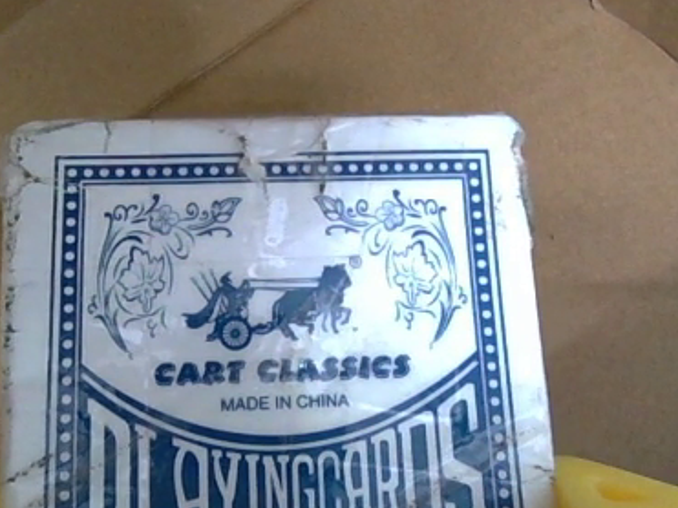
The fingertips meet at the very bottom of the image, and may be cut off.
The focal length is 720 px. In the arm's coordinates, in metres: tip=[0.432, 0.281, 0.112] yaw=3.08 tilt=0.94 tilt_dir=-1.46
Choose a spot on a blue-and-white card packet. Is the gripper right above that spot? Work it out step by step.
Blue-and-white card packet: pixel (273, 412)
Spot straight below the gripper: (282, 499)
Error right in the image: about 0.004 m
Error up in the image: about 0.007 m
Image right, in the arm's axes = (cos(yaw), sin(yaw)) = (cos(3.08), sin(3.08)) = (-0.998, 0.062)
Image up, in the arm's axes = (-sin(yaw), cos(yaw)) = (-0.062, -0.998)
Move = error right * image right + error up * image up = 0.004 * (-0.998, 0.062) + 0.007 * (-0.062, -0.998) = (-0.004, -0.007) m
Target = tip + move = (0.432, 0.281) + (-0.004, -0.007) = (0.428, 0.274) m
Length of the move = sqrt((-0.004)^2 + (-0.007)^2) = 0.008 m
Lined up (within 0.02 m)? 0.008 < 0.02, so yes
